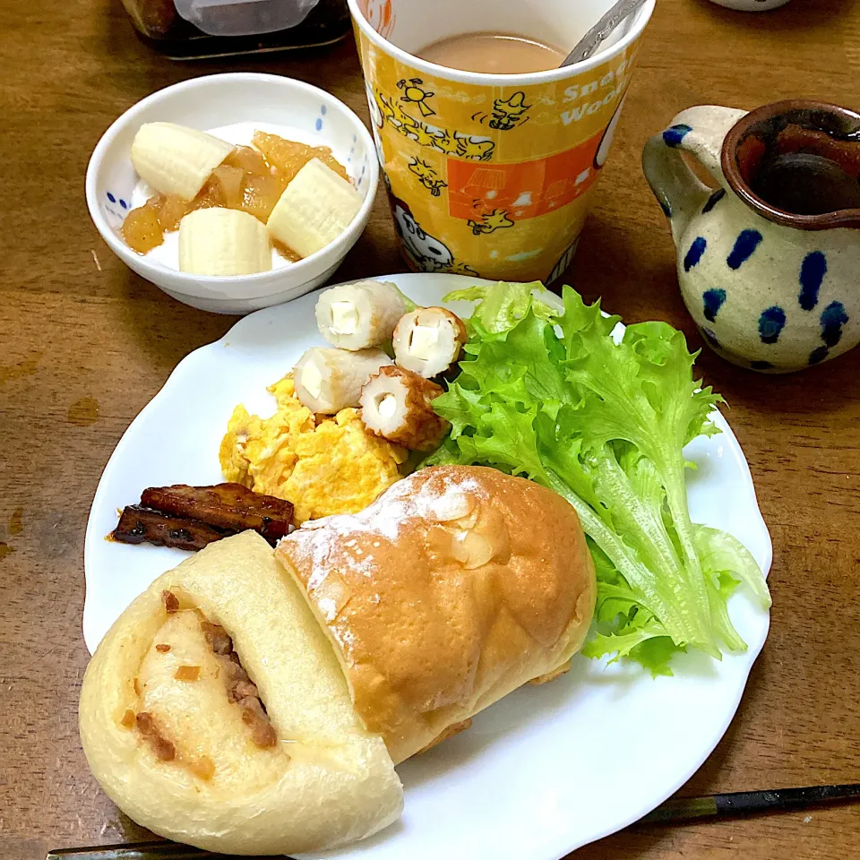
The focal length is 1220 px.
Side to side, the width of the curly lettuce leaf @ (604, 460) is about 10.4 cm.
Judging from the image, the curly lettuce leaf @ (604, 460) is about 14.9 cm long.
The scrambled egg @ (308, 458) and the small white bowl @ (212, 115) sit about 17.5 cm from each other.
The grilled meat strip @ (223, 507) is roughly 1.5 cm across.
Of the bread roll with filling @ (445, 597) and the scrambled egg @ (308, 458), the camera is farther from the scrambled egg.
